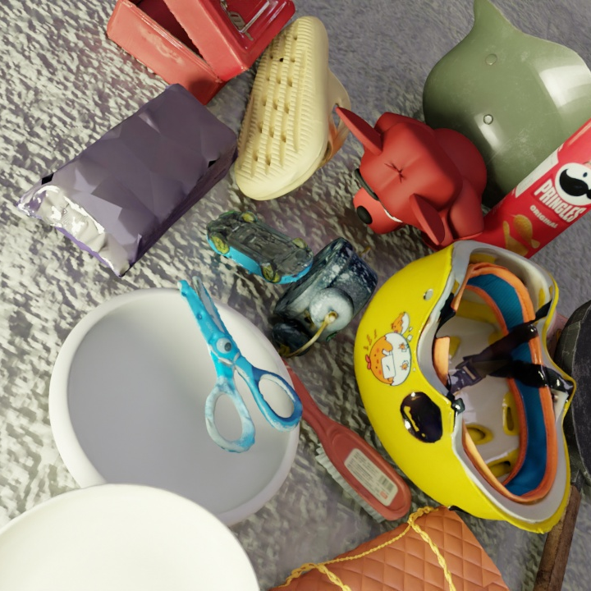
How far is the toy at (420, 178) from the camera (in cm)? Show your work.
Opposite edges: (355, 176), (486, 176)
True span parallel to the image plane ≈ 13.0 cm
Apparent span = 486 - 355 = 131 px
Focal length ≈ 750 px
Distance = focal length · true span / apparent span = 750 · 13.0 / 131 = 74.4 cm
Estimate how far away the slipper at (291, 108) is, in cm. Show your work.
Opposite edges: (316, 17), (265, 201)
True span parallel to the image plane ≈ 19.1 cm
Apparent span = √((316 - 265)² + (201 - 17)²) = 191 px
Distance = focal length · true span / apparent span = 750 · 19.1 / 191 = 75.0 cm
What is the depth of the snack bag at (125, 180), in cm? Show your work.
Opposite edges: (66, 238), (202, 105)
True span parallel to the image plane ≈ 16.0 cm
Apparent span = √((202 - 66)² + (238 - 105)²) = 190 px
Distance = focal length · true span / apparent span = 750 · 16.0 / 190 = 63.2 cm
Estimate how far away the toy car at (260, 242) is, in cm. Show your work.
Opposite edges: (211, 221), (307, 272)
True span parallel to the image plane ≈ 9.5 cm
Apparent span = √((307 - 211)² + (272 - 221)²) = 109 px
Distance = focal length · true span / apparent span = 750 · 9.5 / 109 = 65.4 cm
